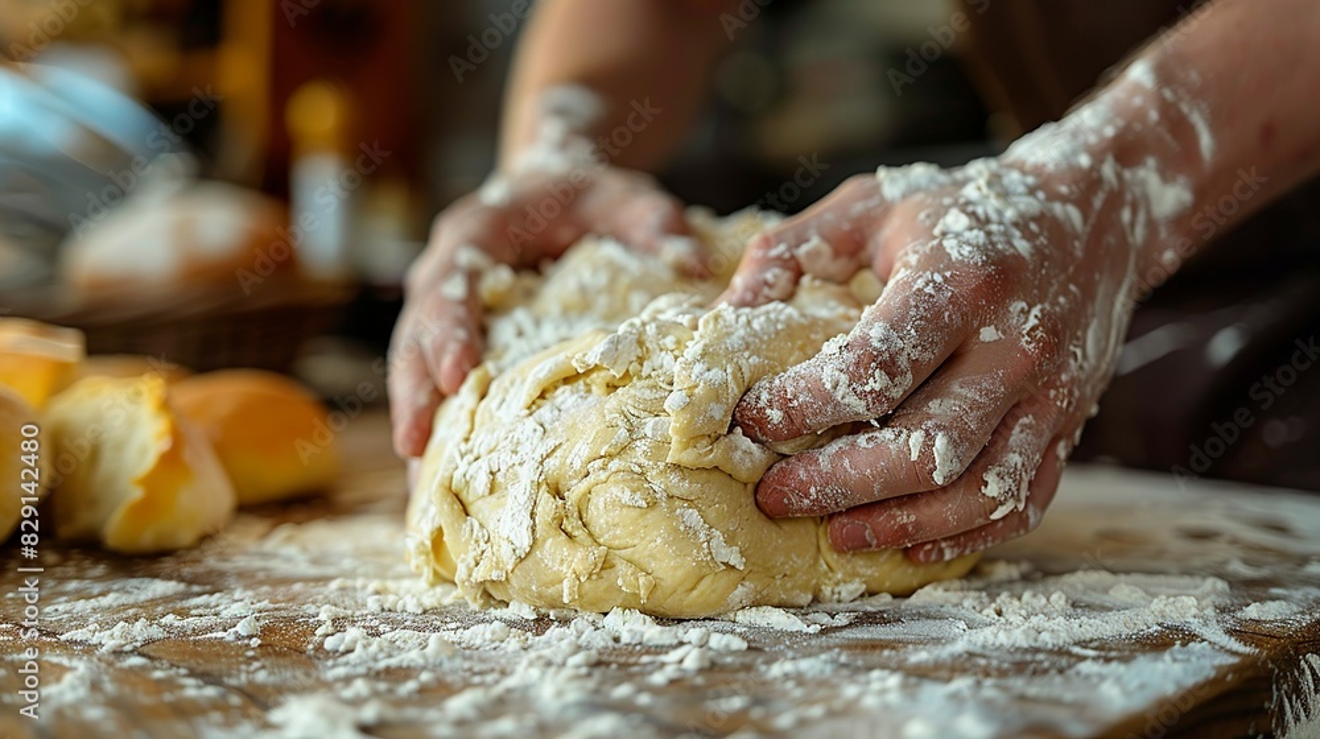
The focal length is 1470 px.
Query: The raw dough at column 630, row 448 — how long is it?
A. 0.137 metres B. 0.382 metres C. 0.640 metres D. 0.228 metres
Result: D.
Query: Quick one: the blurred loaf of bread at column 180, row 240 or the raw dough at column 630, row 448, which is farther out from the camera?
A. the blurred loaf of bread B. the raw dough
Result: A.
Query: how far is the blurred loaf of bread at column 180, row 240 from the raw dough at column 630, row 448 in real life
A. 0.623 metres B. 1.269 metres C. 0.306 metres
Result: A.
